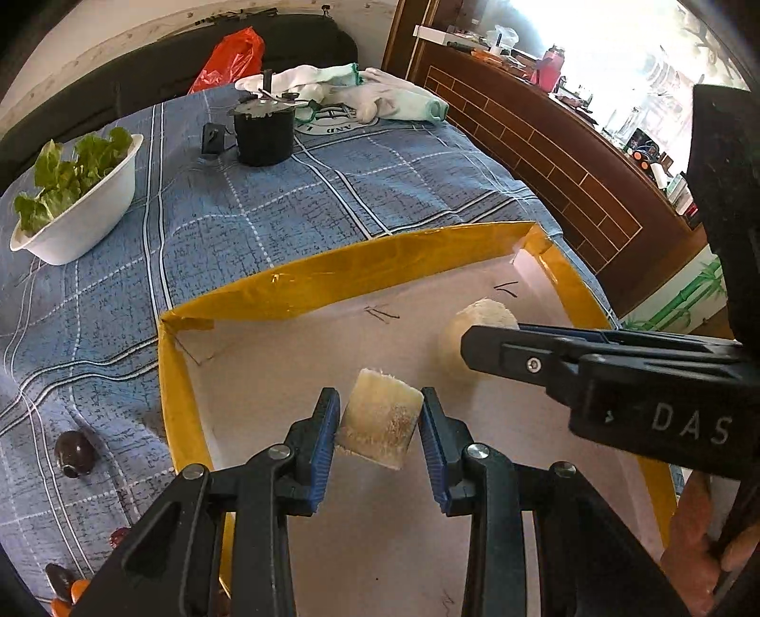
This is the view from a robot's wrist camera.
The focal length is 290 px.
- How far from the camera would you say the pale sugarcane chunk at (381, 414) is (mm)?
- 99 mm.
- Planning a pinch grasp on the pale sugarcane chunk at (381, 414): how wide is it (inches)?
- 1.0 in.
